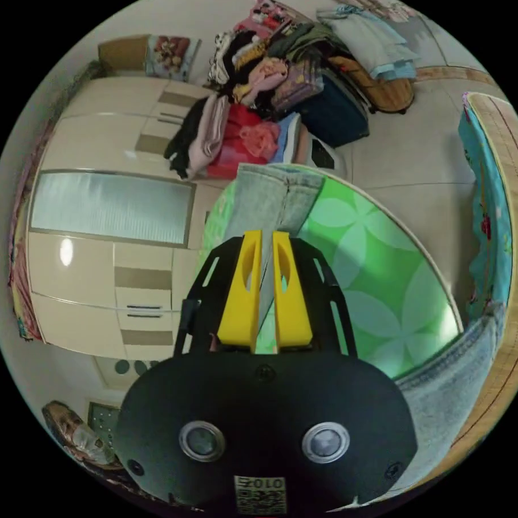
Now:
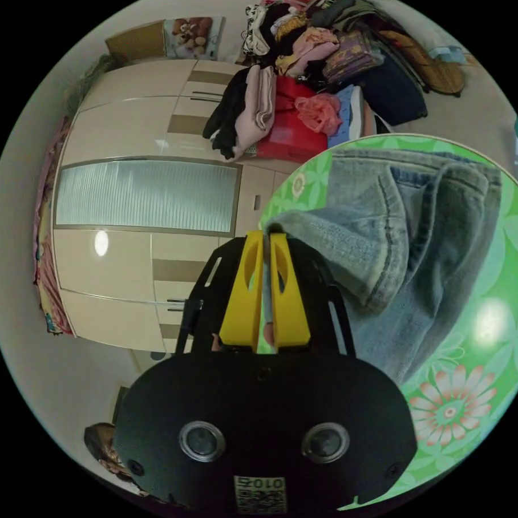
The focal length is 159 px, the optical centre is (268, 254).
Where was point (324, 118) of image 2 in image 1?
[263, 145]
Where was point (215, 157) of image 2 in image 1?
[172, 176]
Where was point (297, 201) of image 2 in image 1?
[221, 217]
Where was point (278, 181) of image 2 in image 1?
hidden
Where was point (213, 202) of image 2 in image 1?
[169, 216]
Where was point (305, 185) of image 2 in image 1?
[224, 204]
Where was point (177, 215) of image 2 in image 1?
[138, 227]
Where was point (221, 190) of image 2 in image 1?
[176, 206]
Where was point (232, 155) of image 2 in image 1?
[186, 176]
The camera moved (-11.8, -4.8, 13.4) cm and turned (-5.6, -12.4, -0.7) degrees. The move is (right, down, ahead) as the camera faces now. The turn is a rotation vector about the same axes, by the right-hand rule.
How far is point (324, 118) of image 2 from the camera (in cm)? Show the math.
Match in image 1: (263, 145)
Lens distortion: too large to triangulate
Depth ≈ 54.8 cm
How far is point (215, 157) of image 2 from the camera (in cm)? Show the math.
Match in image 1: (172, 176)
Lens distortion: too large to triangulate
Depth ≈ 83.2 cm
